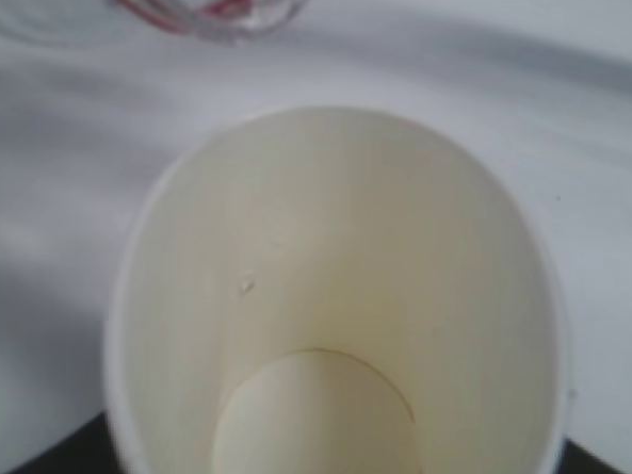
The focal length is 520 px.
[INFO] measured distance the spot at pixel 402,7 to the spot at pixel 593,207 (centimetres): 19.1
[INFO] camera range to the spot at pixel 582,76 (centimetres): 34.4
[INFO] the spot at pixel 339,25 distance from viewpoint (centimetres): 33.4
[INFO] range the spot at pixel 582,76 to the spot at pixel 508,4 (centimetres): 8.6
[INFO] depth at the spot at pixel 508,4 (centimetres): 38.8
